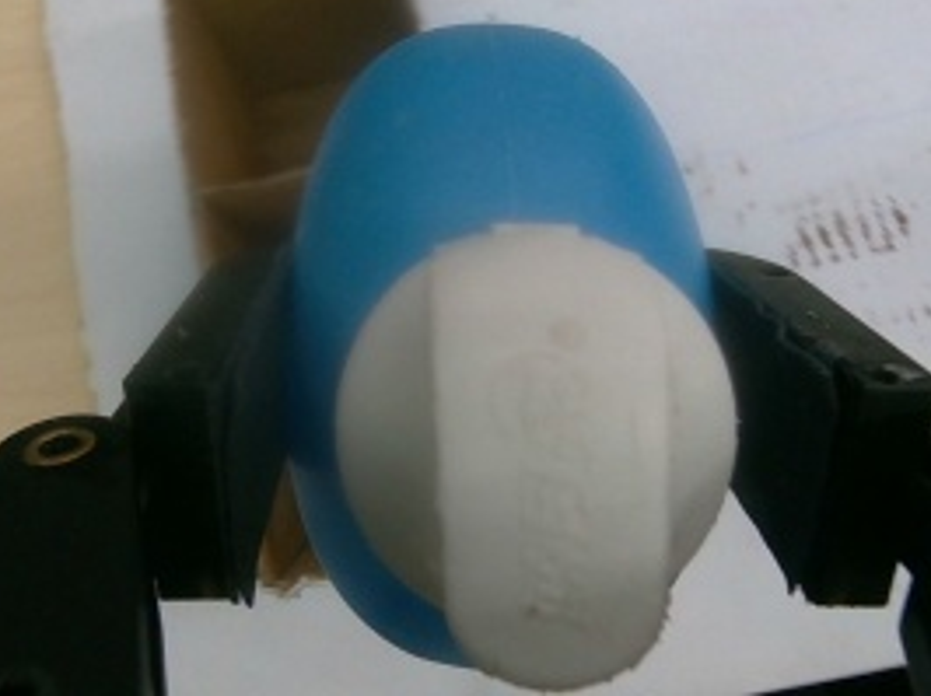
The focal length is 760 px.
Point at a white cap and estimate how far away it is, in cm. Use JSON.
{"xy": [537, 400], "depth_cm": 5.7}
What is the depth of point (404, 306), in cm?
6.8
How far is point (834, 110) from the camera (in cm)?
44.6
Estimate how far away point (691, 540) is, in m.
0.068
